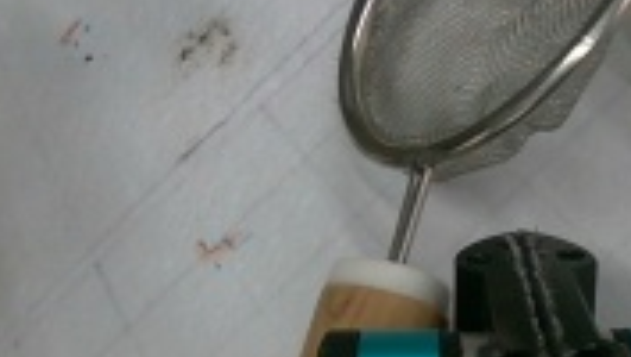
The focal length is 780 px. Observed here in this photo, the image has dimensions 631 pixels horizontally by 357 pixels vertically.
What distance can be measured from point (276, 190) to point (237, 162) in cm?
1.4

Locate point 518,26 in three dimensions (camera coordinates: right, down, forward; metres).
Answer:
(0.030, -0.022, 0.112)

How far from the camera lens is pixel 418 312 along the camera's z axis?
92 millimetres

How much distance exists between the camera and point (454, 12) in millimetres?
125

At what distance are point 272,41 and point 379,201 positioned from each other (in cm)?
5.5

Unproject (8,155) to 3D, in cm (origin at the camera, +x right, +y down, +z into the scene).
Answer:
(-7.5, -0.5, 20.9)

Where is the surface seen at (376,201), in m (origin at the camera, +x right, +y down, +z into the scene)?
(0.011, 0.004, 0.137)

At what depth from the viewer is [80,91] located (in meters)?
0.207

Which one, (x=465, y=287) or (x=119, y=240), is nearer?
(x=465, y=287)

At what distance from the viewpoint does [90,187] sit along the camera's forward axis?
0.184m

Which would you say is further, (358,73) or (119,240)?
(119,240)

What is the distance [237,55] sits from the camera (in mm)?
180

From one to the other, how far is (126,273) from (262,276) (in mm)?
35

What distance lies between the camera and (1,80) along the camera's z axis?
9.08 inches

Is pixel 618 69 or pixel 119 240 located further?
pixel 119 240

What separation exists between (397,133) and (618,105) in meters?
0.036

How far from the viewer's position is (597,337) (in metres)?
0.072

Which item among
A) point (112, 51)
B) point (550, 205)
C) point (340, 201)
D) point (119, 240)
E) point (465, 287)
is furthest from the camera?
point (112, 51)

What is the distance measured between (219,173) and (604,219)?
8.1 cm

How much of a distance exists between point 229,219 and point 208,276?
0.040 ft

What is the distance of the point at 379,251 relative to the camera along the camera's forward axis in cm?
13.1

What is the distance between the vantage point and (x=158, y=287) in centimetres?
15.6

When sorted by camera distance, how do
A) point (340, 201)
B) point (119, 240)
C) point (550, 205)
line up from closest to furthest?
point (550, 205)
point (340, 201)
point (119, 240)
